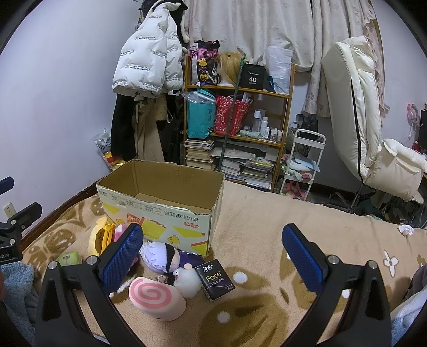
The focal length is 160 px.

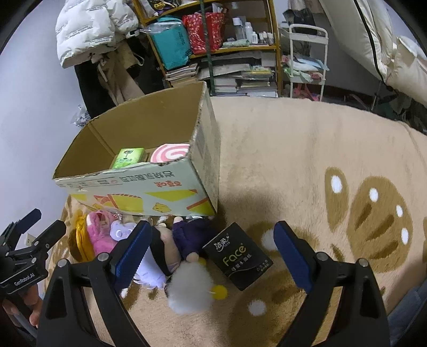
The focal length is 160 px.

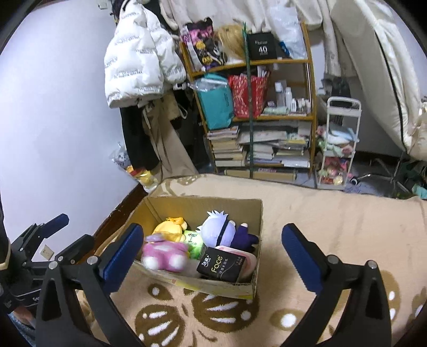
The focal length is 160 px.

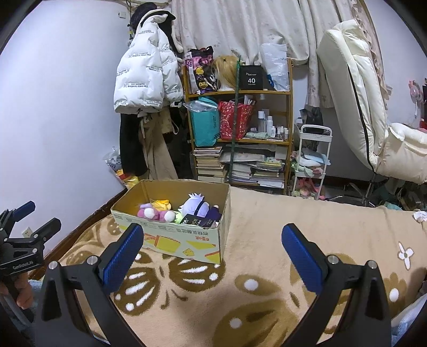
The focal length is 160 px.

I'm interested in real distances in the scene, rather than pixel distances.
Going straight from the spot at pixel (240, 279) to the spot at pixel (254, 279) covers 29 millimeters.
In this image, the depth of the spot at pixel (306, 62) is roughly 804 millimeters.
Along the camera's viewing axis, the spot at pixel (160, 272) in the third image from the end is 144 millimeters out.
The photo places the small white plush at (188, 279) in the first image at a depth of 215 millimeters.
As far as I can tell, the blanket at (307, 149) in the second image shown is 231 millimeters from the camera.
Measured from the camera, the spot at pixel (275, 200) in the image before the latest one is 392 millimeters away.
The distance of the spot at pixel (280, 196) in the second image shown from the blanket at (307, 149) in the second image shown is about 99 millimeters.
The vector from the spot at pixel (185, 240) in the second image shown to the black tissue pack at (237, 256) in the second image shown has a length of 58 millimeters.
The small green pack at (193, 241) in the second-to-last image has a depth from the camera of 308 millimeters.
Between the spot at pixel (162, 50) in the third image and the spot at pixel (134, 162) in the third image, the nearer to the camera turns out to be the spot at pixel (162, 50) in the third image.
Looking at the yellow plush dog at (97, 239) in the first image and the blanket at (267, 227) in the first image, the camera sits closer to the yellow plush dog.
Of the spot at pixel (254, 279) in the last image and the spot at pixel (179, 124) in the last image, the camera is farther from the spot at pixel (179, 124) in the last image.
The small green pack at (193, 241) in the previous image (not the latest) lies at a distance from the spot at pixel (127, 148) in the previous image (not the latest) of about 874 millimeters.
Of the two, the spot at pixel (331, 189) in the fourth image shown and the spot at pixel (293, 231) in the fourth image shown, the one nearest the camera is the spot at pixel (293, 231) in the fourth image shown.
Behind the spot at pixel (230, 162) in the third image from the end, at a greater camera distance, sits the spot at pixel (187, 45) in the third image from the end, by 429 millimeters.
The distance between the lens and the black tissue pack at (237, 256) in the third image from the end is 152 millimeters.
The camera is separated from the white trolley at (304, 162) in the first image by 911 millimeters.
